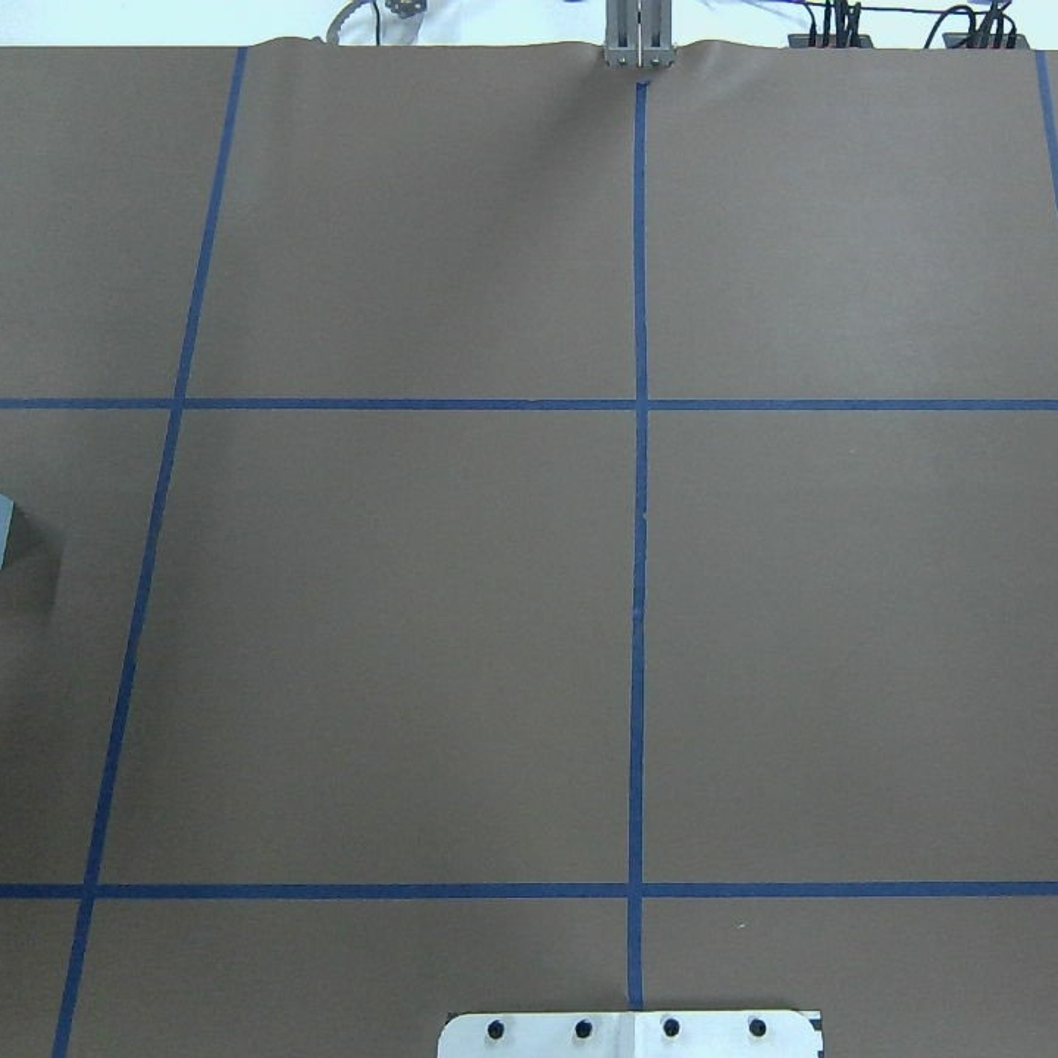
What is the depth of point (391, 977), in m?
0.736
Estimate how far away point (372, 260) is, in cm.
94.6
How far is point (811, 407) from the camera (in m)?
0.902
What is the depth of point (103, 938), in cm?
73.7
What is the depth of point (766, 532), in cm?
86.1
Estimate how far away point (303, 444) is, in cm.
88.8
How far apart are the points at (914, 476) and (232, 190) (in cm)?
68.7
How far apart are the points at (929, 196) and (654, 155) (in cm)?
26.7
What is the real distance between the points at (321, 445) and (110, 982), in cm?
43.4
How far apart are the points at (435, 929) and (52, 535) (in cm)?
45.7
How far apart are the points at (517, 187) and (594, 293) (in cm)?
14.3
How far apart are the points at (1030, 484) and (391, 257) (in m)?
0.608
